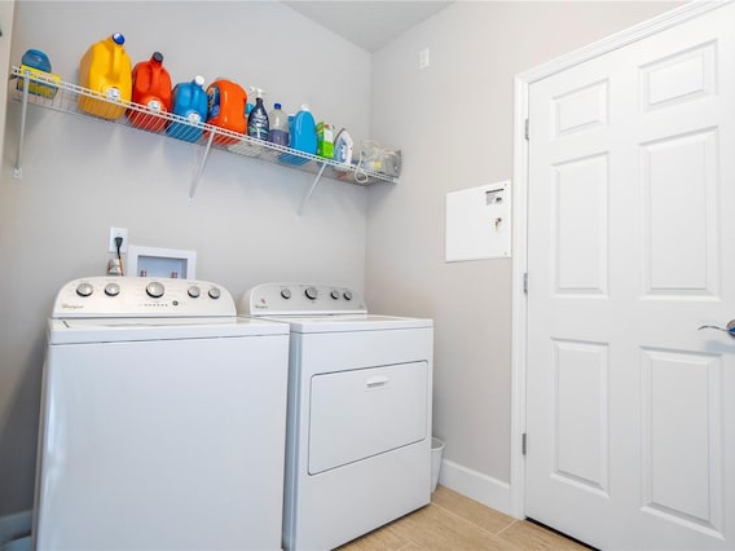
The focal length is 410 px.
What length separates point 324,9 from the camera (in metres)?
2.42

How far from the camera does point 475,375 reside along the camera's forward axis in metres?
2.08

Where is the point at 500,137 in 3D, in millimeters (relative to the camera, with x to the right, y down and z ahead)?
(660, -684, 2042)

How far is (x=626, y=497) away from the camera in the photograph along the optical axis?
1549mm

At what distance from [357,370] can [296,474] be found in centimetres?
44

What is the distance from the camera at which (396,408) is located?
5.92ft

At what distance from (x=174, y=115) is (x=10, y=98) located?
22.3 inches

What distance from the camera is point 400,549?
162 cm

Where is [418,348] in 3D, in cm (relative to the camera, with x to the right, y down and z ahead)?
(24, 34, 192)

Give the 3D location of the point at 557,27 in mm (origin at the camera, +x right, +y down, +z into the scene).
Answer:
(855, -1116, 1848)

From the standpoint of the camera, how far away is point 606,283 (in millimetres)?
1652

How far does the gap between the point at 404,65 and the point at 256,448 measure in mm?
2338

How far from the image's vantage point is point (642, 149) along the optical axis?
157cm

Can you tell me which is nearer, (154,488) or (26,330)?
(154,488)

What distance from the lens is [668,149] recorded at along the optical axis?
1.51 metres

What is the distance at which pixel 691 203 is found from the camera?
56.9 inches

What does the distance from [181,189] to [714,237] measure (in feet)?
7.23

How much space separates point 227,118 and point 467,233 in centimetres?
130

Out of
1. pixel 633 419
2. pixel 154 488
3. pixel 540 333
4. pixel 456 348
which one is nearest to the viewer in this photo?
pixel 154 488

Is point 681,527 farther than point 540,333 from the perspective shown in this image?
No

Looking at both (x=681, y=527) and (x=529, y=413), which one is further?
(x=529, y=413)

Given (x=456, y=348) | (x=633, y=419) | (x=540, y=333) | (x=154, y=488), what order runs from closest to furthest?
(x=154, y=488) < (x=633, y=419) < (x=540, y=333) < (x=456, y=348)

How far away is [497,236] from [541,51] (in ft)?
2.85
